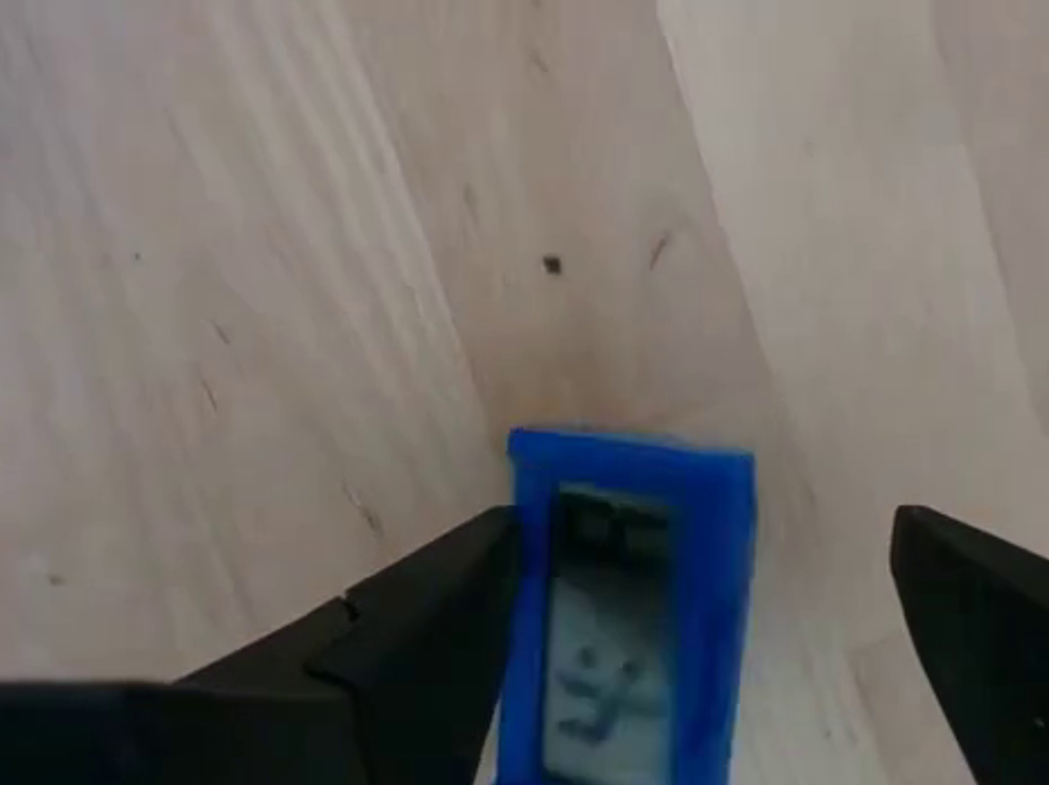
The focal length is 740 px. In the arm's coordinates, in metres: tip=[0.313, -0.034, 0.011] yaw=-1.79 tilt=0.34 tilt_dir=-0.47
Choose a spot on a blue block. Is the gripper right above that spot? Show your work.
Blue block: at (623, 639)
Where the gripper would land: (704, 532)
Error right in the image ≈ -0.012 m
Error up in the image ≈ -0.015 m
Image right, in the arm's axes = (cos(yaw), sin(yaw)) = (cos(-1.79), sin(-1.79)) = (-0.217, -0.976)
Image up, in the arm's axes = (-sin(yaw), cos(yaw)) = (0.976, -0.217)
Move = error right × image right + error up × image up = -0.012 × (-0.217, -0.976) + (-0.015) × (0.976, -0.217) = (-0.012, 0.015) m
Goal = tip + move = (0.313, -0.034) + (-0.012, 0.015) = (0.301, -0.019) m
Length of the move = √((-0.012)² + 0.015²) = 0.019 m
Lined up (within 0.02 m)? 0.019 < 0.02, so yes
